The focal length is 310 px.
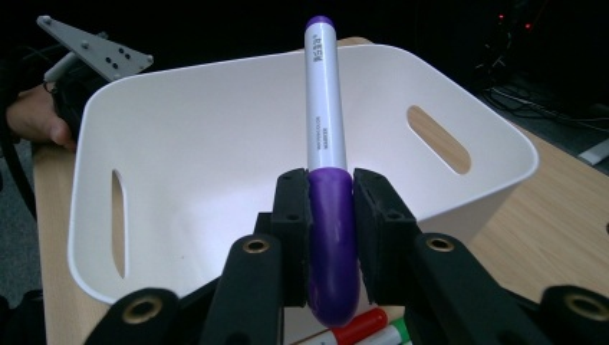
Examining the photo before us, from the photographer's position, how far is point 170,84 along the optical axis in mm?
235

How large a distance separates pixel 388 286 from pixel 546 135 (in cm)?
189.3

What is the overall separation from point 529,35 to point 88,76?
7.135ft

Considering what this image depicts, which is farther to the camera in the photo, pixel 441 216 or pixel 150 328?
pixel 441 216

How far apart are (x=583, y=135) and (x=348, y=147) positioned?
1.813m

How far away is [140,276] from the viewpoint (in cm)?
19.9

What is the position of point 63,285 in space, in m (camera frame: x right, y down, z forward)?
(-0.205, 0.096, 0.264)

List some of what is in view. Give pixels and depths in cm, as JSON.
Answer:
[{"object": "purple marker", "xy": [326, 180], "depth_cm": 9.6}]

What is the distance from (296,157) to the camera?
13.41 inches

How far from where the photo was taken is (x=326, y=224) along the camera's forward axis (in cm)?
9.0

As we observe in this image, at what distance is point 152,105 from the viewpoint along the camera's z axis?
240 millimetres

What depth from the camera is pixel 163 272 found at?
0.834 feet

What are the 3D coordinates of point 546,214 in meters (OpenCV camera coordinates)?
(0.271, 0.048, 0.346)

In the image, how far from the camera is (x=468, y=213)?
173 millimetres

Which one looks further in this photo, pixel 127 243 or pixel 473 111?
pixel 473 111

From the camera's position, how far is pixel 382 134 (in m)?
0.326

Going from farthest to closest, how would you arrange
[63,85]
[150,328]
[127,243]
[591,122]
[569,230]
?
[591,122], [569,230], [63,85], [127,243], [150,328]

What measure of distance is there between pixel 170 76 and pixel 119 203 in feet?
0.555
